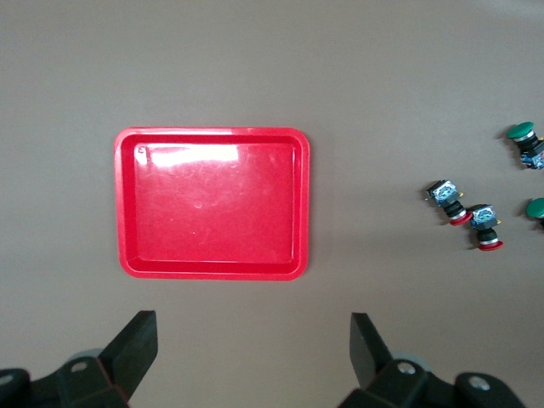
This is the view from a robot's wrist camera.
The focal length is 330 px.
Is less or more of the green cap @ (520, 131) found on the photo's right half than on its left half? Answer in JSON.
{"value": "more"}

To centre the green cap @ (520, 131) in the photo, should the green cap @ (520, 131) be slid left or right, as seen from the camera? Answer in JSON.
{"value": "left"}

